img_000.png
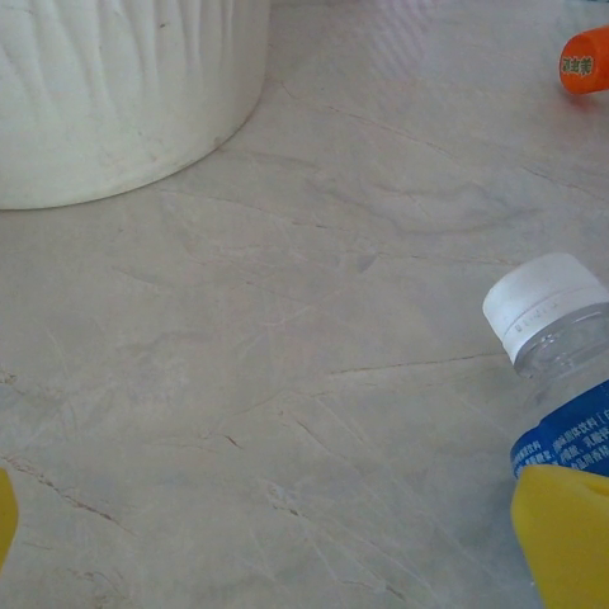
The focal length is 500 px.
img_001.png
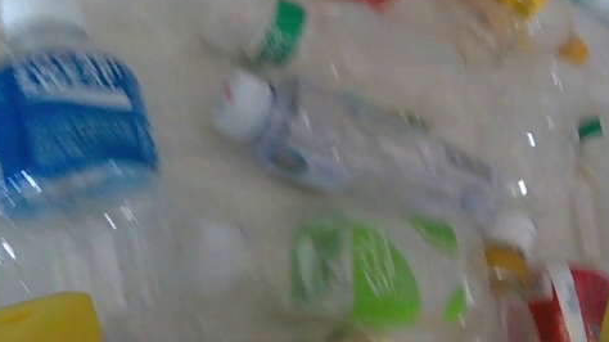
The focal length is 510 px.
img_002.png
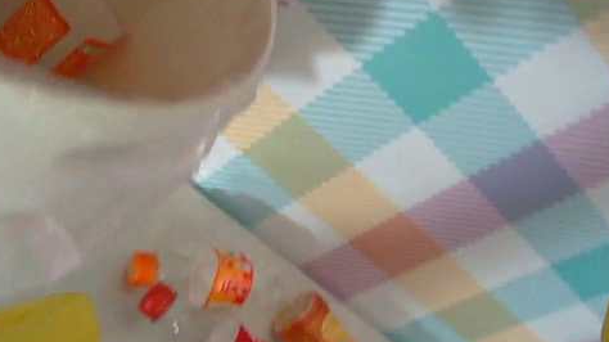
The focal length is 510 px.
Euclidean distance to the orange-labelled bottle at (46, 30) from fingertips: 12.9 in
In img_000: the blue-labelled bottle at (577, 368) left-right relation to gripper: right
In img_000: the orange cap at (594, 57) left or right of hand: right
